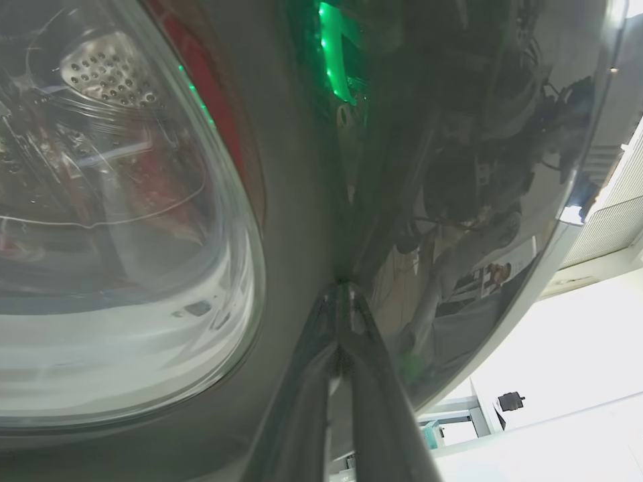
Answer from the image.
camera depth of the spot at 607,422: 1.14 m
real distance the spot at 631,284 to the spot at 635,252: 0.24 m
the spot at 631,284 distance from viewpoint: 2.01 m
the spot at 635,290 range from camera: 1.98 m
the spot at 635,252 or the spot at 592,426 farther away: the spot at 635,252
